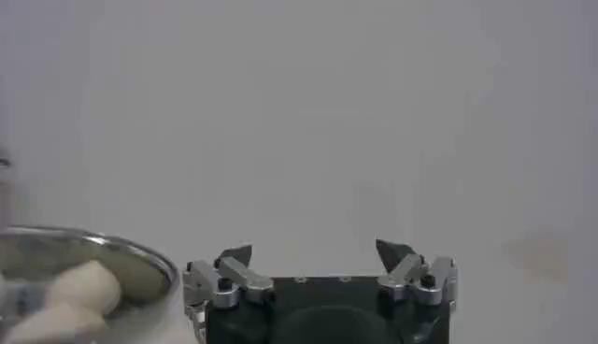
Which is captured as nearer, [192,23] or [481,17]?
[481,17]

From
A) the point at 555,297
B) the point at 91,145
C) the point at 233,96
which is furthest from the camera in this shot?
the point at 91,145

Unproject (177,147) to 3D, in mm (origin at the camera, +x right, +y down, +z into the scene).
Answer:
(-252, -62, 623)

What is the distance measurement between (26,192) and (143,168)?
1.023 ft

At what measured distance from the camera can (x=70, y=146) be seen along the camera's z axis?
69.6 centimetres

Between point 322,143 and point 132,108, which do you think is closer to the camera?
point 322,143

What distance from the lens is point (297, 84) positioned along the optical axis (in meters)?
0.55

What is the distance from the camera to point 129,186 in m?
0.65

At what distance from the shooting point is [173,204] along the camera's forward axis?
24.48 inches

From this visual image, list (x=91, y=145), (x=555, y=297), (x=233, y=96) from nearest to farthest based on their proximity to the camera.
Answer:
1. (x=555, y=297)
2. (x=233, y=96)
3. (x=91, y=145)

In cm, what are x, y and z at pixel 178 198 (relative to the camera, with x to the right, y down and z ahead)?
(-24.8, 4.1, 61.7)

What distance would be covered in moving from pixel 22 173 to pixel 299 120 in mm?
674

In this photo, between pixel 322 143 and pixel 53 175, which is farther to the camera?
pixel 53 175

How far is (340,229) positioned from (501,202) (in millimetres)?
244

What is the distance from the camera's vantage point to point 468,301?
461 millimetres

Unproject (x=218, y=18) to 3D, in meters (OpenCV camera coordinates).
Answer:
(-0.167, -0.316, 0.608)

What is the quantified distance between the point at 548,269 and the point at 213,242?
54.1 cm

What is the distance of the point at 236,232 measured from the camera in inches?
22.62

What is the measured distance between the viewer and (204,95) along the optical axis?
60.7 centimetres

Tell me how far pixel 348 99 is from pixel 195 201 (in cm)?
34.6

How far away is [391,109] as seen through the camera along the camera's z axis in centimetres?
50.1

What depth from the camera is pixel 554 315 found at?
1.424 ft

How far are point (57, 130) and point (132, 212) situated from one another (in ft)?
0.93
